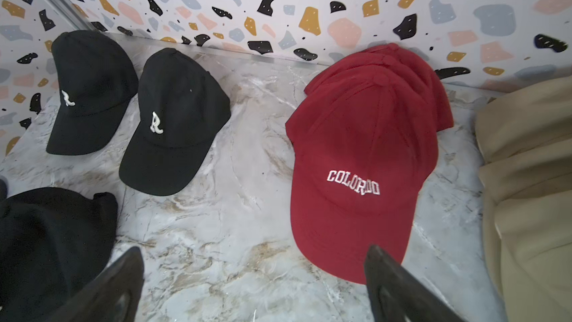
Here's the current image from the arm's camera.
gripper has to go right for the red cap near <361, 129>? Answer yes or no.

yes

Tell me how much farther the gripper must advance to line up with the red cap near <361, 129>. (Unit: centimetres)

approx. 18.1 cm

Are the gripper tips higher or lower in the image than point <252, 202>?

lower

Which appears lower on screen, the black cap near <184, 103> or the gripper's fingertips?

the gripper's fingertips

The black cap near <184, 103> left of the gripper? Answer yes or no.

yes

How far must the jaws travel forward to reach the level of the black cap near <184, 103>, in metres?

approx. 0.291 m

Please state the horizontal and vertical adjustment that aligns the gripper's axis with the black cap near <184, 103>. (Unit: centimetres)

12.0 cm to the left, then 4.3 cm down

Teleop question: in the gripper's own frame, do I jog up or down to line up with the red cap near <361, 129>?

down

